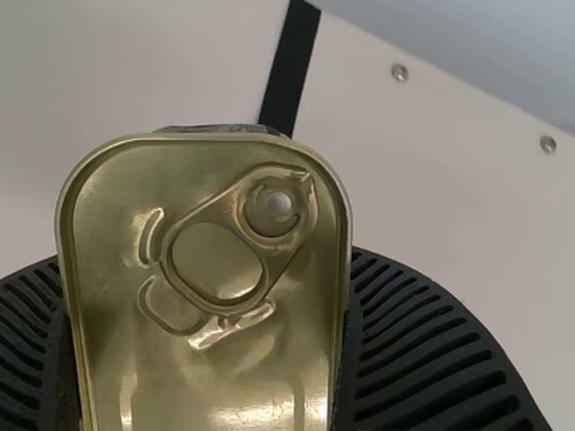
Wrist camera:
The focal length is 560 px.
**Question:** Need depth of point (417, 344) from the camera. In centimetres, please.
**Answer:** It's about 9.0 cm away.

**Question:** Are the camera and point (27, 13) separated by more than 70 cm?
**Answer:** no

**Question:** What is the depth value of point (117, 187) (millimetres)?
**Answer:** 94 mm or so.

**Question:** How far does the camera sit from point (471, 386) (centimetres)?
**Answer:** Around 8.1 cm.

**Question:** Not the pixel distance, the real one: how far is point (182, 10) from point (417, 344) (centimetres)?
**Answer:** approx 30.5 cm

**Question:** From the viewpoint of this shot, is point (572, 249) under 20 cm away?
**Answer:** no

